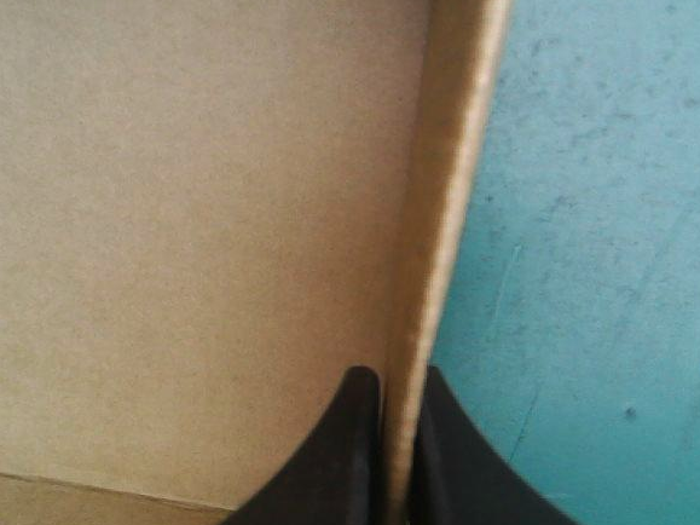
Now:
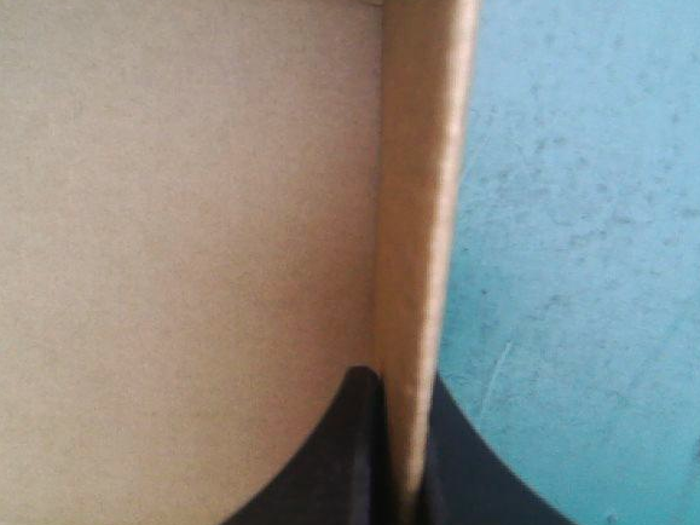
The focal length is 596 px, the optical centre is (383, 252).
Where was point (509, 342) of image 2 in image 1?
[518, 246]
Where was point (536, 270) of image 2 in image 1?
[540, 173]
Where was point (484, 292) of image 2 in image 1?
[490, 198]
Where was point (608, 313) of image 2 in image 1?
[615, 210]
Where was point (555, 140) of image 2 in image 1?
[550, 41]
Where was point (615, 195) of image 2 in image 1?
[615, 91]
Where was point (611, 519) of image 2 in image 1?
[630, 412]
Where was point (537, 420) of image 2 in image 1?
[551, 319]
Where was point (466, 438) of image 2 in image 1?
on the gripper
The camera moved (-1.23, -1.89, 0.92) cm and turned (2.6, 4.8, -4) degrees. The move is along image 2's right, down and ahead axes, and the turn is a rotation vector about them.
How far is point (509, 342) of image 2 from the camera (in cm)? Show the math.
Same point in image 1: (518, 246)
Lens distortion: small
Corrected for the turn = (518, 246) rotated by (-2.6, -4.8, 4) degrees = (466, 281)
Disparity in y = 281 − 342 = -61 px
Pixels from centre = 281 − 252 = 29 px
Depth = (focal length × move down − pixels from centre × move ahead) / disparity = (596 × (-1.89) − 29 × 0.92) / (-61) = (-1126.44 − 26.68) / (-61) = -1153.12 / (-61) = 18.9 cm
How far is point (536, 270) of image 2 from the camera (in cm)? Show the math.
Same point in image 1: (540, 173)
Lens distortion: small
Corrected for the turn = (540, 173) rotated by (-2.6, -4.8, 4) degrees = (491, 211)
Disparity in y = 211 − 270 = -59 px
Pixels from centre = 211 − 252 = -41 px
Depth = (focal length × move down − pixels from centre × move ahead) / disparity = (596 × (-1.89) − (-41) × 0.92) / (-59) = (-1126.44 − (-37.72)) / (-59) = -1088.72 / (-59) = 18.5 cm
